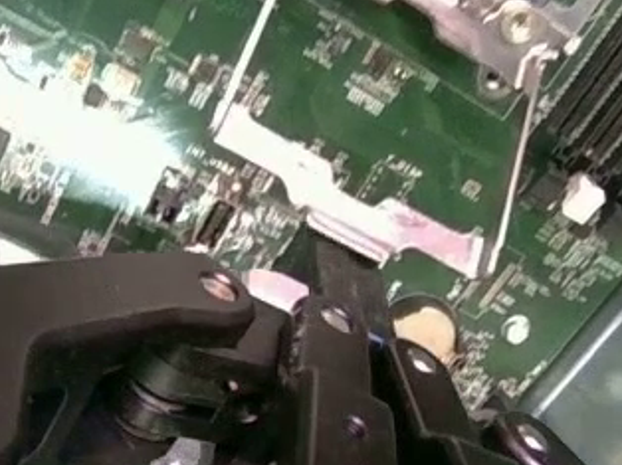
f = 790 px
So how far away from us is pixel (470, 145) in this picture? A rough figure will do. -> 20 cm
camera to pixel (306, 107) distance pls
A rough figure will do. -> 19 cm
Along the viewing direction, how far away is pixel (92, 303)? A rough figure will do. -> 9 cm
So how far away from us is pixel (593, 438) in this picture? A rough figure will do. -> 20 cm
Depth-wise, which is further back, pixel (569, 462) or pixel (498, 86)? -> pixel (498, 86)
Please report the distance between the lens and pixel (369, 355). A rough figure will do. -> 13 cm
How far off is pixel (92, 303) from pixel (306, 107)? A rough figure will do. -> 11 cm
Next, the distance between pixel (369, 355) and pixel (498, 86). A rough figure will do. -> 9 cm
